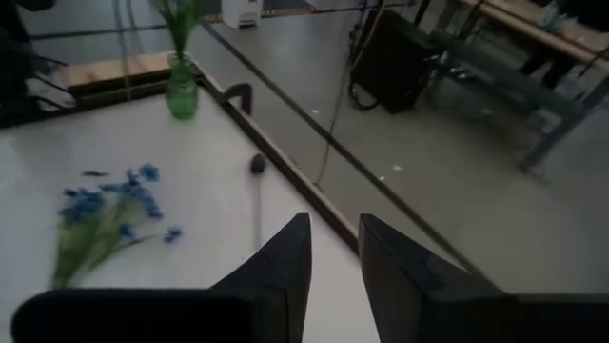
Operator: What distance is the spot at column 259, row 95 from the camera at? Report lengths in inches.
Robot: It's roughly 89.1 inches from the lens.
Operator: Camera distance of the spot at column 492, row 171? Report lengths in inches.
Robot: Around 88.8 inches.
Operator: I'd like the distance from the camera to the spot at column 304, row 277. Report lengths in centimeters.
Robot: 8.2 centimeters.
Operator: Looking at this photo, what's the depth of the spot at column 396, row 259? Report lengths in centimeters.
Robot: Roughly 7.2 centimeters.
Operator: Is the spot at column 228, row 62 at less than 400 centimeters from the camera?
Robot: yep
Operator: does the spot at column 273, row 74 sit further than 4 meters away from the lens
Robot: nope
